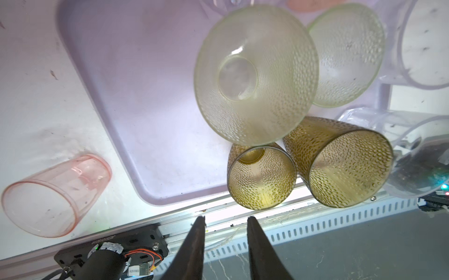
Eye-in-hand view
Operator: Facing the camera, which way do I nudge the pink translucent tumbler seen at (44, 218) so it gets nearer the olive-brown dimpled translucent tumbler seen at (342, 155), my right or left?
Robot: left
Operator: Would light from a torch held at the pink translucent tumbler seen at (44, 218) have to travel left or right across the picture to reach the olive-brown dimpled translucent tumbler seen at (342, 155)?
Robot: right
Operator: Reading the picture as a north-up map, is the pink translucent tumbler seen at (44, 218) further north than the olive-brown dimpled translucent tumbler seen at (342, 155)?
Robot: no
